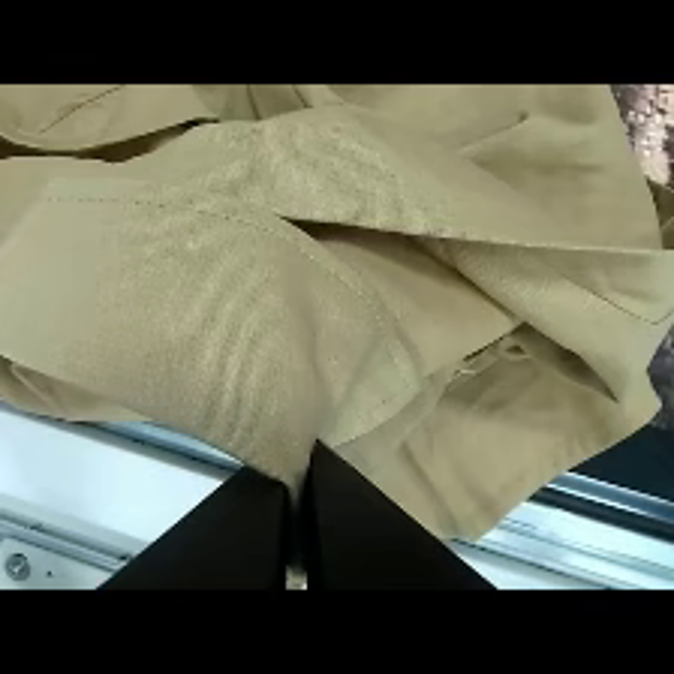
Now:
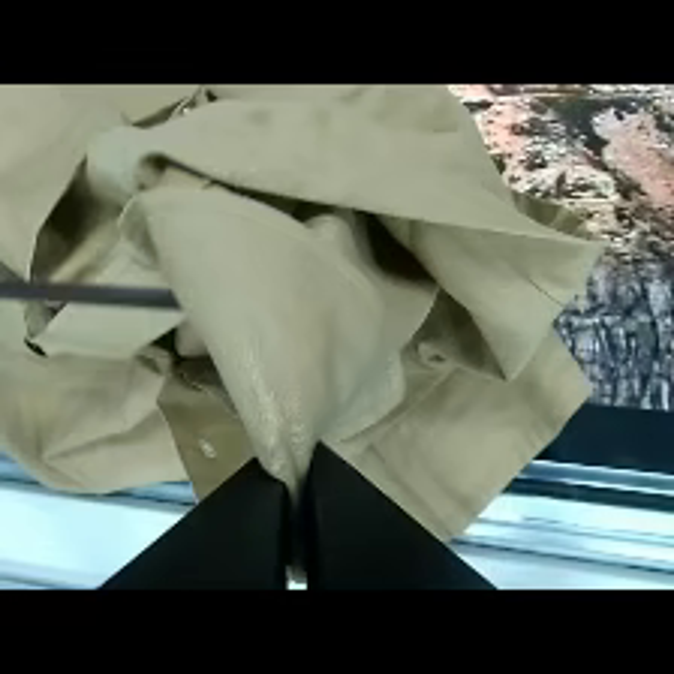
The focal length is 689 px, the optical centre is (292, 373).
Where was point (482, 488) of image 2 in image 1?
[506, 493]
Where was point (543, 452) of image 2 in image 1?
[581, 465]
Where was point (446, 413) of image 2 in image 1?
[483, 404]
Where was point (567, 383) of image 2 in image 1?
[632, 400]
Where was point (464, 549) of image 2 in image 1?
[463, 549]
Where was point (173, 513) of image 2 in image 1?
[148, 455]
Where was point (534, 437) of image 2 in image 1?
[575, 449]
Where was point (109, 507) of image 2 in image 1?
[76, 436]
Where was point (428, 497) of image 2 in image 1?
[445, 493]
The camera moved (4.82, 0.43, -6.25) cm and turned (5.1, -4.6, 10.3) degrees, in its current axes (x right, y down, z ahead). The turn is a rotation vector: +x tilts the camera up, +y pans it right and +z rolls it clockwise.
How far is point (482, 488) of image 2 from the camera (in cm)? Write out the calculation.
Match in image 1: (506, 493)
Lens distortion: small
Corrected for the turn = (506, 493) rotated by (-5.1, 4.6, -10.3) degrees = (597, 514)
Disparity in x = 597 - 482 = 115 px
Pixels from centre = 597 - 292 = 305 px
Depth = (focal length * move right - pixels from centre * move ahead) / disparity = (689 * 4.82 - 305 * (-6.25)) / 115 = (3320.98 - (-1906.25)) / 115 = 5227.23 / 115 = 45.5 cm
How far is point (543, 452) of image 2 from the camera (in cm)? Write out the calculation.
Match in image 1: (581, 465)
Lens distortion: small
Corrected for the turn = (581, 465) rotated by (-5.1, 4.6, -10.3) degrees = (671, 471)
Disparity in x = 671 - 543 = 128 px
Pixels from centre = 671 - 292 = 379 px
Depth = (focal length * move right - pixels from centre * move ahead) / disparity = (689 * 4.82 - 379 * (-6.25)) / 128 = (3320.98 - (-2368.75)) / 128 = 5689.73 / 128 = 44.5 cm
